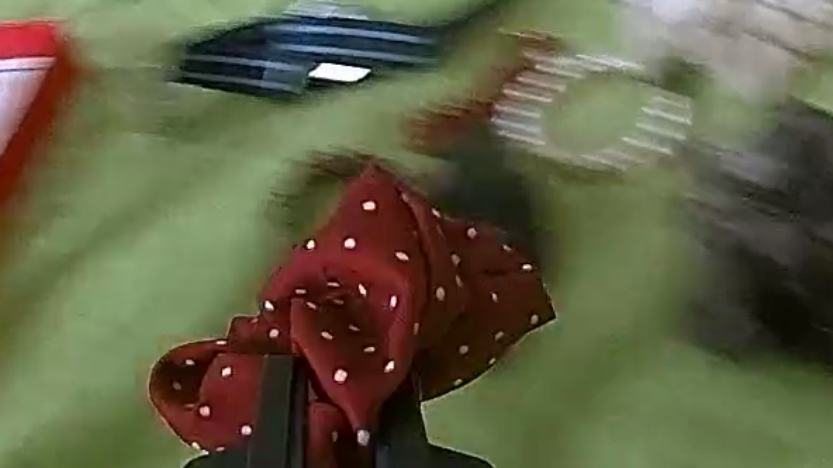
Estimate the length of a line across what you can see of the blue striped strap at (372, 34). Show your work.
True size: about 15.2 cm
Opposite edges: (167, 79), (508, 6)
Size in the image = sqrt((508 - 167)^2 + (79 - 6)^2) = 349 px
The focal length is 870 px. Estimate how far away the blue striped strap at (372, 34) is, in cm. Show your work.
Depth = focal length * true size / size in the image = 870 * 15.2 / 349 = 37.9 cm
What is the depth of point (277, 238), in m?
0.31
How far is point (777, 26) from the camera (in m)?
0.28
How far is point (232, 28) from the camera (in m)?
0.39
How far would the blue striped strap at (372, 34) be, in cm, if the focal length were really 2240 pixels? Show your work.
Depth = focal length * true size / size in the image = 2240 * 15.2 / 349 = 97.6 cm
